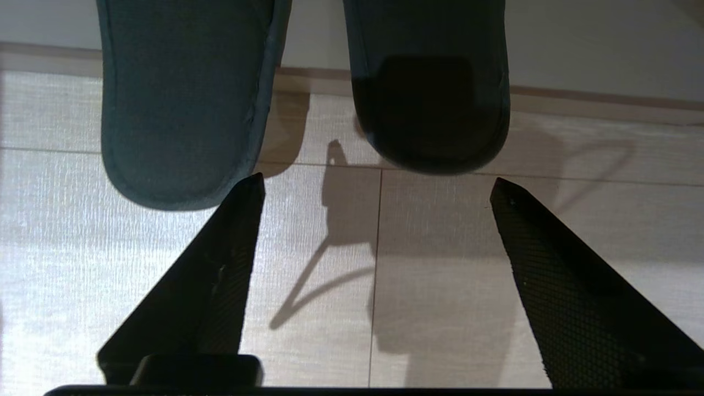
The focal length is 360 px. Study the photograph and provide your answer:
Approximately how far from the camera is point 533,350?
0.944ft

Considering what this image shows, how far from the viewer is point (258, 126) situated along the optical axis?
0.17 m

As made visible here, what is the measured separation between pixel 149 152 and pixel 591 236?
313 mm

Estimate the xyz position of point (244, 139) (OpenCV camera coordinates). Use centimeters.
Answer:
(-5.1, -2.8, 16.3)

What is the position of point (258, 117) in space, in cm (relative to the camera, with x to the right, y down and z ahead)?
(-4.5, -3.9, 16.6)

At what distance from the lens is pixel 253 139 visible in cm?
16.5

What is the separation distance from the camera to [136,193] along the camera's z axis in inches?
6.34

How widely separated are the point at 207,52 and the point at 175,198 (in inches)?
2.71

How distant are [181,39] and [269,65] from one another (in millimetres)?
41

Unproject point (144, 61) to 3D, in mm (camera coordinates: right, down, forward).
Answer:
(-96, -64, 161)

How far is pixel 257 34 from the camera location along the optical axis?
165 millimetres

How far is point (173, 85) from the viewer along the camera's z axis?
0.530ft

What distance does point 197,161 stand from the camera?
0.531 feet

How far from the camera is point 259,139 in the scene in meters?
0.17

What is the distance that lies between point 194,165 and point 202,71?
43mm

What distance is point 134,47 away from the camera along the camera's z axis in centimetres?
16.1

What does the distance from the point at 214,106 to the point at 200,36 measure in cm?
3.3
